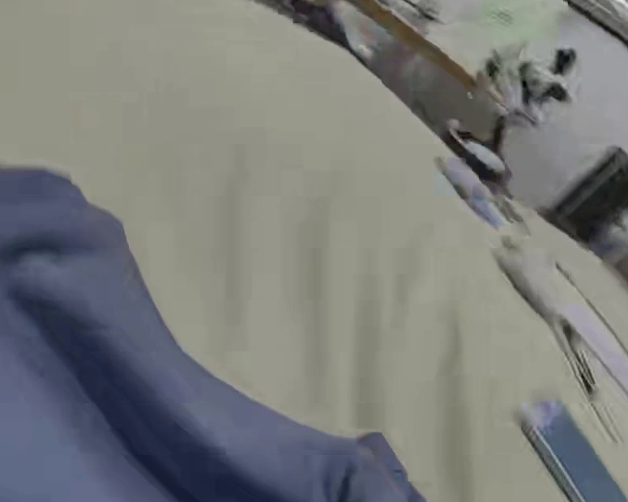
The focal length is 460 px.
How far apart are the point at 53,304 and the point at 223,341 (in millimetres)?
91

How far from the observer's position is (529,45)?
14.289 feet

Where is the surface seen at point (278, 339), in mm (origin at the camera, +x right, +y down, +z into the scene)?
(-18, 43, 226)

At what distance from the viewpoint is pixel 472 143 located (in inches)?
150.57

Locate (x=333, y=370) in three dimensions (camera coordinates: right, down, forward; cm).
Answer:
(0.9, 6.1, 23.1)

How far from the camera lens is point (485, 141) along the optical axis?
4206 millimetres

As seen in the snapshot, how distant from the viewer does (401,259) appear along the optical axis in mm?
372

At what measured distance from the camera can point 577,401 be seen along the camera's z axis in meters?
0.374

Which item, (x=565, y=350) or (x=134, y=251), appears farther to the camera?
(x=565, y=350)

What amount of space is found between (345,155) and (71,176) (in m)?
0.313

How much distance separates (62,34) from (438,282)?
0.398 m

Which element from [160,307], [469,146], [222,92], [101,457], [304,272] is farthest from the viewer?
[469,146]

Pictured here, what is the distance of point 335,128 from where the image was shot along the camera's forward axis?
0.544 meters

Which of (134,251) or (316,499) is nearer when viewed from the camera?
(316,499)

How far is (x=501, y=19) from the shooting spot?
4.658 meters

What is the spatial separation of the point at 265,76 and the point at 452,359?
41.8 centimetres

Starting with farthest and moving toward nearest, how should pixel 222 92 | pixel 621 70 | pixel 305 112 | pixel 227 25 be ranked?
pixel 621 70 > pixel 227 25 > pixel 305 112 > pixel 222 92

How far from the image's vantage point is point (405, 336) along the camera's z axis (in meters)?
0.290

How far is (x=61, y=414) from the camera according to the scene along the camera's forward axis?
4.35 inches

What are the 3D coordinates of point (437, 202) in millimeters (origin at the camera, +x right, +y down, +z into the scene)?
(154, -64, 574)

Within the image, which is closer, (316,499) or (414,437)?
(316,499)

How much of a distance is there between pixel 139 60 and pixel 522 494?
0.461m

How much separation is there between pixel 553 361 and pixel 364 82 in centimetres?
71.9
